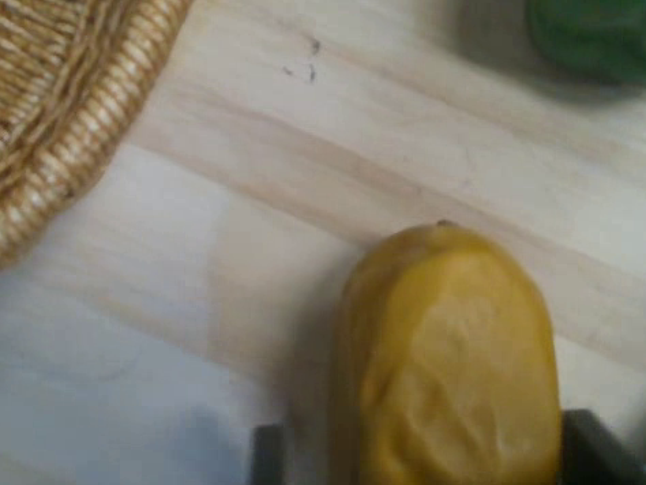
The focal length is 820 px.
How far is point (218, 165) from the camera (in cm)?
24.1
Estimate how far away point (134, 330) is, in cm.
23.9
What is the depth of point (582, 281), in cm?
23.6
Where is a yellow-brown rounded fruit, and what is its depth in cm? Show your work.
Location: (446, 403)
Endpoints: (330, 403), (558, 403)
Span in pixels = 558 - 330 = 228 px
Physical span ~ 5.3 cm
Distance from the camera = focal length * physical span / span in pixels = 820 * 5.3 / 228 = 19.1 cm
